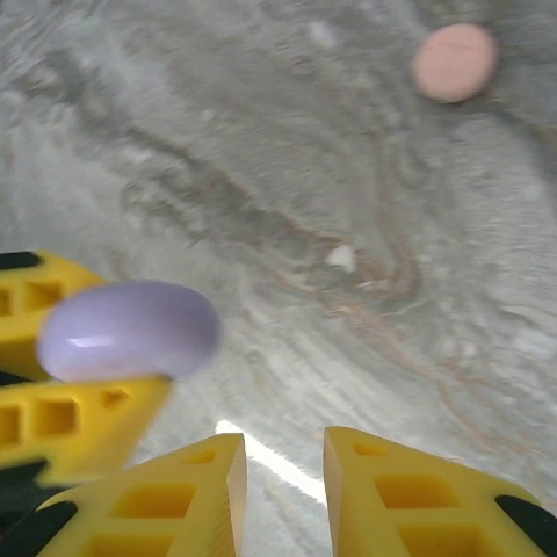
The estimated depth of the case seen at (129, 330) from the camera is 4.2 inches.
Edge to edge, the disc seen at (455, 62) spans 2.1 inches.
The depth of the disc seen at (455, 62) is 11.3 inches.
